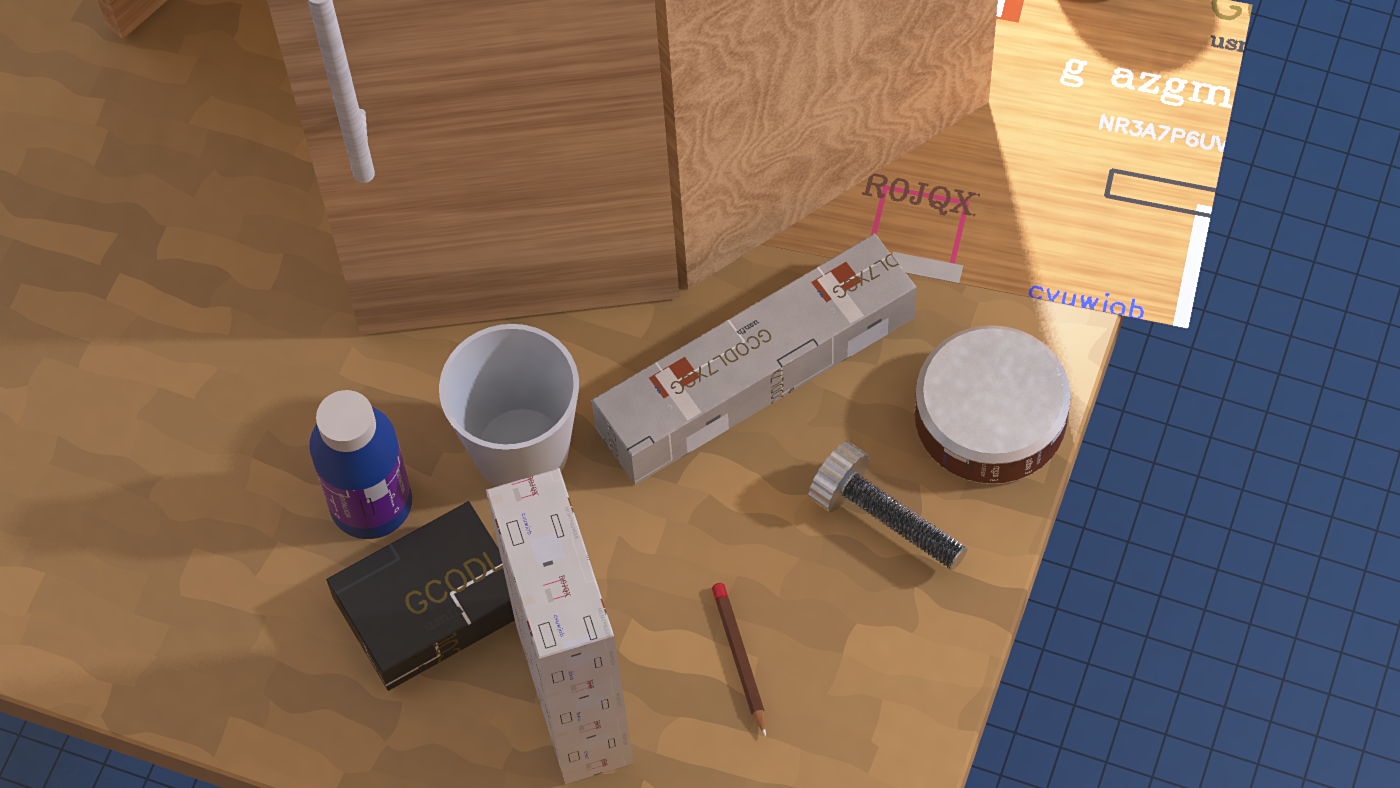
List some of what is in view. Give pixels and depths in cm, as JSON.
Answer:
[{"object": "can", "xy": [992, 404], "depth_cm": 174.3}, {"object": "box", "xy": [425, 595], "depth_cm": 171.1}]

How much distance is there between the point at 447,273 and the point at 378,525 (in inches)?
5.69

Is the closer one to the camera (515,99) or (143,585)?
(515,99)

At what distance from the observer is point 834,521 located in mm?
1753

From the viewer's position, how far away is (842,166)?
71.57 inches

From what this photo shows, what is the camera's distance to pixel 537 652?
1.53m

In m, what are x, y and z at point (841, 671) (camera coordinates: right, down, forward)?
(0.076, 0.150, 1.713)

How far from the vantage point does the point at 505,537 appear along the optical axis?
5.108ft

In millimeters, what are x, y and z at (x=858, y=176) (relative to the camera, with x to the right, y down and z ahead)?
(92, -126, 1841)

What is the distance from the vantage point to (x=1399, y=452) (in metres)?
2.62

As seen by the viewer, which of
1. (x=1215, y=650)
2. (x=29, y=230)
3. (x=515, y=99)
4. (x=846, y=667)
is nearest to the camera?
(x=515, y=99)

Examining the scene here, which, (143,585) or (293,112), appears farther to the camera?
(293,112)

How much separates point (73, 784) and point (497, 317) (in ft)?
2.90

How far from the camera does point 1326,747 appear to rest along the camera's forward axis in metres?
2.50

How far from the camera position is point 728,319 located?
1.77 meters

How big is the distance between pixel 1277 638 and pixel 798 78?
39.63 inches

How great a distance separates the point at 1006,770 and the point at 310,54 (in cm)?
114.4

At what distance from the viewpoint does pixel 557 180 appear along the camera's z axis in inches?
66.26
